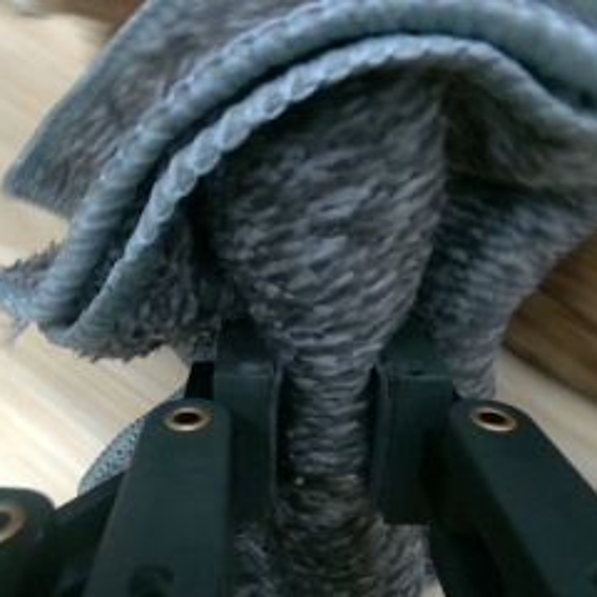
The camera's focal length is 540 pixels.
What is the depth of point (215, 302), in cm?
8.9
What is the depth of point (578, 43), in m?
0.065
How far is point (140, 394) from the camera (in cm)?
16.9
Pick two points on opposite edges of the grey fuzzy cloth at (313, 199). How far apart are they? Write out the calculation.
Actual size ≈ 8.1 cm
Opposite edges: (97, 62), (506, 322)
Apparent size = sqrt((506 - 97)^2 + (322 - 62)^2) = 485 px
